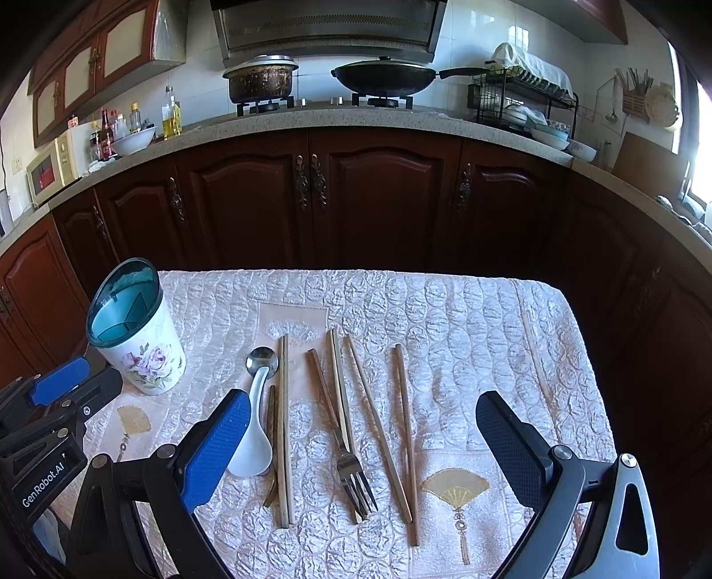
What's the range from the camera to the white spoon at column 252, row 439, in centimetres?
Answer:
25.6 cm
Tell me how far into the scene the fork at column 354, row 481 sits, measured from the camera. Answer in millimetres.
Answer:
216 mm
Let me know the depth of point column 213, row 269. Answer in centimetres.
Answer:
81.9 cm
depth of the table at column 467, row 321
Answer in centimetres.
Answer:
35.8 cm
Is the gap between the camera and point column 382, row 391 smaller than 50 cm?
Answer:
yes
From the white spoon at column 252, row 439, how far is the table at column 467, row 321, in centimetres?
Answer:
30.7 cm
